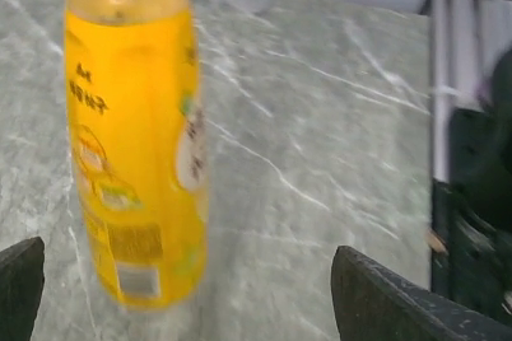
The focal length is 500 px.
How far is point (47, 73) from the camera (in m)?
0.467
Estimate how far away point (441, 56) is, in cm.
49.1
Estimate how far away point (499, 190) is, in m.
0.342
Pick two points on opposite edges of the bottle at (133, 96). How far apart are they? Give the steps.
Physical size ≈ 5.6 cm
Edge pixels: (68, 102), (199, 91)
Size in the image = sqrt((199 - 68)^2 + (102 - 91)^2) = 131 px
